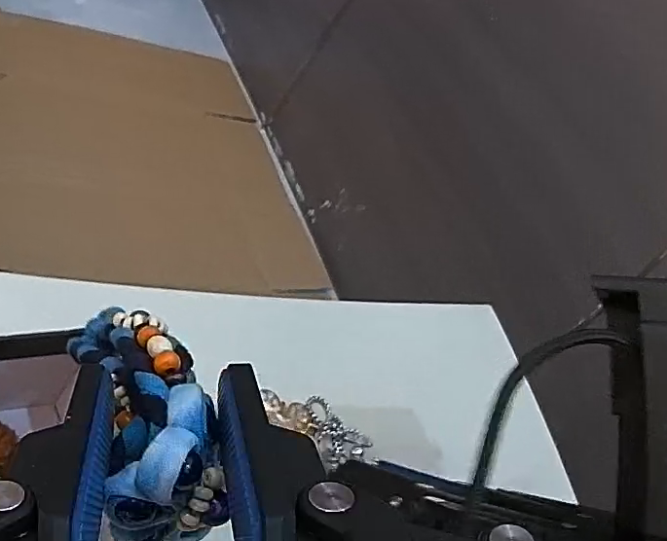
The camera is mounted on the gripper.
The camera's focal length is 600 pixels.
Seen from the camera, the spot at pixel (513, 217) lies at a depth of 0.818 m.
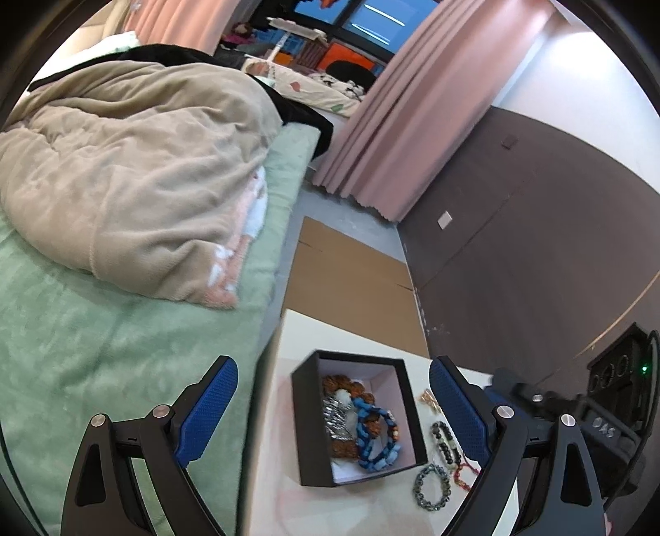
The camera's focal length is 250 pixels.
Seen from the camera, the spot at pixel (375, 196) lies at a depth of 1.611 m.
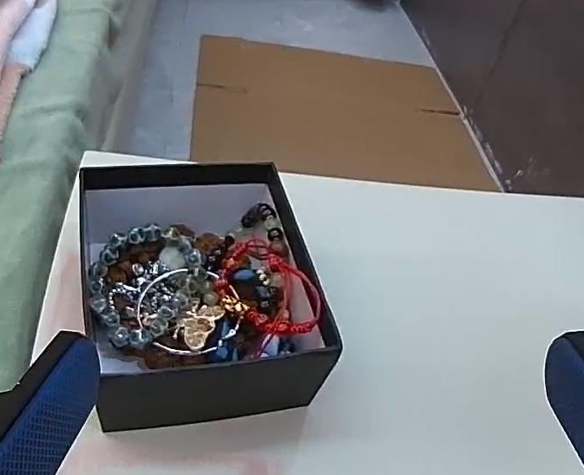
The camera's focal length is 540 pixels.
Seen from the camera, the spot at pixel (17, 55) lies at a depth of 0.383 m.
